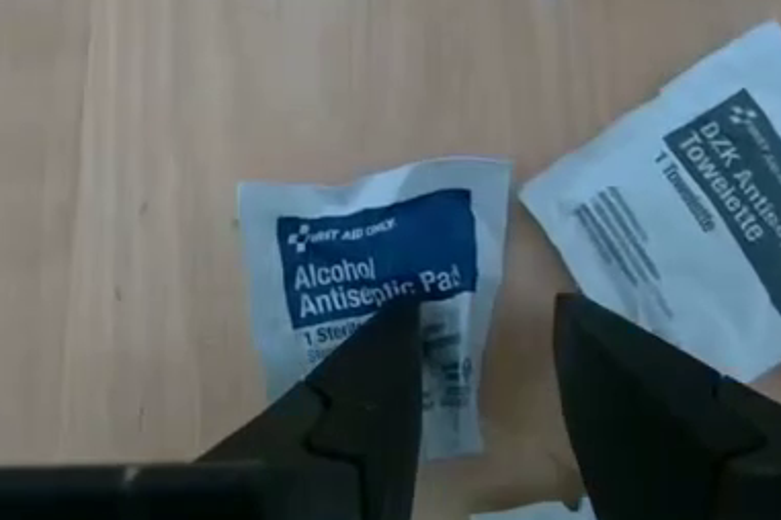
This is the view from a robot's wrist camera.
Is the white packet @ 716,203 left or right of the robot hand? right
